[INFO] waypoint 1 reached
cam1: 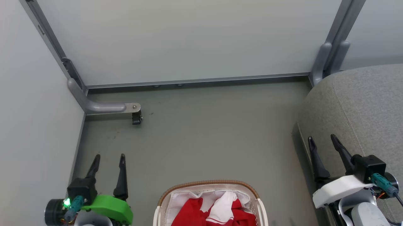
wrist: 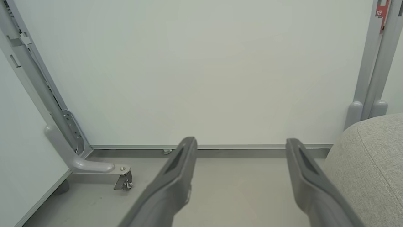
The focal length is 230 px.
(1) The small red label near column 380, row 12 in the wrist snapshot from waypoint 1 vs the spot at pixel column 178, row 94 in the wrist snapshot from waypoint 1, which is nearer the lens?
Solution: the small red label near column 380, row 12 in the wrist snapshot from waypoint 1
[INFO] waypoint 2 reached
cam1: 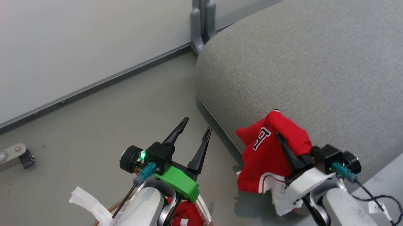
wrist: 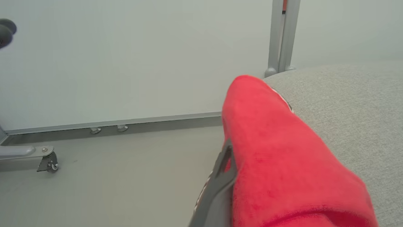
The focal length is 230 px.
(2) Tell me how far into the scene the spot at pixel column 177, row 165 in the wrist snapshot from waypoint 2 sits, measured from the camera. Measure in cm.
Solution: 74.0cm
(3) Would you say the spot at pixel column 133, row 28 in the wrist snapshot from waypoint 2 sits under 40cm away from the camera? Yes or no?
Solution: no
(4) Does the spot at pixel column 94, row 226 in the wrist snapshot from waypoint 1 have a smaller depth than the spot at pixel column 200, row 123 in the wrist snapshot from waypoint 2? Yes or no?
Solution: yes
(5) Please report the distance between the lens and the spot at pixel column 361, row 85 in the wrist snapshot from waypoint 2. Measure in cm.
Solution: 35.4cm
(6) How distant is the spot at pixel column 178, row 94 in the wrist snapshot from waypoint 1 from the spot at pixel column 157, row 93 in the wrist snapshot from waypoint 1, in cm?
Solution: 6.9cm
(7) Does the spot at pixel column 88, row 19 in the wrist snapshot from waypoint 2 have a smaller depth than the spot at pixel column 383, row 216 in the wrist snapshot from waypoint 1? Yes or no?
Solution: no
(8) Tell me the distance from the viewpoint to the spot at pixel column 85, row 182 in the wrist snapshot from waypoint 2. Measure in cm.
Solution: 73.1cm
